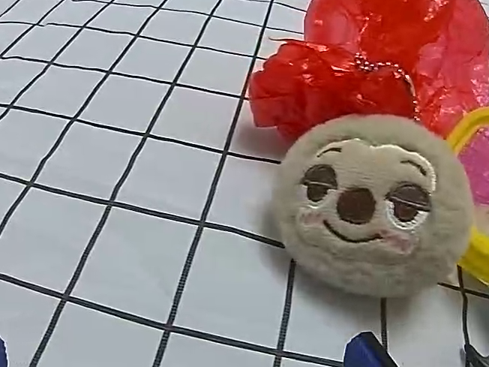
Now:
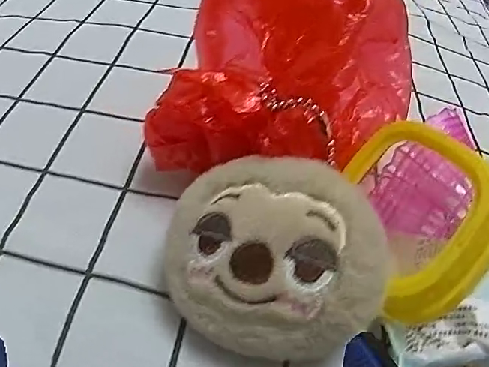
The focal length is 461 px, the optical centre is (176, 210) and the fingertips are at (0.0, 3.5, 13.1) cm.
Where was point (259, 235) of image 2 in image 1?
[361, 181]
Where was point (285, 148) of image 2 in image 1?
[377, 104]
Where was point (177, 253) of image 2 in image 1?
[285, 204]
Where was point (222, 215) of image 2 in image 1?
[327, 165]
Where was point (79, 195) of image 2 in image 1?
[183, 155]
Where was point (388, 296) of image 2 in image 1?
[472, 244]
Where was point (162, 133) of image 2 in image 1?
[264, 85]
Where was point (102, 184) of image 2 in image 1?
[202, 147]
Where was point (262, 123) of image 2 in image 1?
[355, 83]
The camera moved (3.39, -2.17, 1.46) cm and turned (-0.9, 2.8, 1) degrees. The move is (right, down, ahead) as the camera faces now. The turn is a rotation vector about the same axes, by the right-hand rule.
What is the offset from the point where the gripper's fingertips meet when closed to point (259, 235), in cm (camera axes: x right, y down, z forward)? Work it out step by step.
Same point in image 1: (361, 181)
Lens distortion: too large to triangulate
Depth by eye ≈ 13.1 cm
Right of the camera = (x - centre x) · depth / focal length = (259 - 176) · 13.1 / 461 = 2.4 cm
Down from the camera = (y - centre y) · depth / focal length = (235 - 210) · 13.1 / 461 = 0.7 cm
From the fingertips = (right, down, depth) - fingertips = (2.4, 0.7, 13.1) - (0.0, 3.5, 13.1) = (2.4, -2.8, 0.0) cm
Between the fingers? no
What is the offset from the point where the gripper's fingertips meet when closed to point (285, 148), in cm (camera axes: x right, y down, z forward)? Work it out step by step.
Same point in image 1: (377, 104)
Lens distortion: too large to triangulate
Depth by eye ≈ 14.5 cm
Right of the camera = (x - centre x) · depth / focal length = (285 - 176) · 14.5 / 461 = 3.4 cm
Down from the camera = (y - centre y) · depth / focal length = (148 - 210) · 14.5 / 461 = -2.0 cm
From the fingertips = (right, down, depth) - fingertips = (3.4, -2.0, 14.5) - (0.0, 3.5, 13.1) = (3.4, -5.5, 1.4) cm
Between the fingers? no
